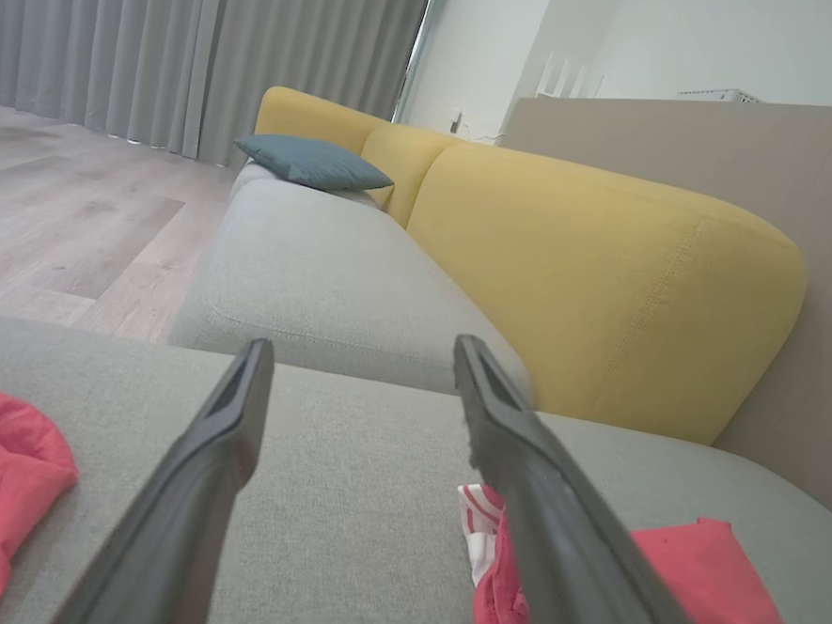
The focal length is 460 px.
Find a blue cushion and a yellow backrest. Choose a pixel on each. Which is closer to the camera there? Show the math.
Blue cushion: at (311, 163), depth ≈ 164.6 cm
Yellow backrest: at (634, 280), depth ≈ 66.1 cm
Depths: 66.1 < 164.6
Closer: yellow backrest
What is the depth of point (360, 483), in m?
0.327
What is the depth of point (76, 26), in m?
2.998
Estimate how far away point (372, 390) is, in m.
0.471
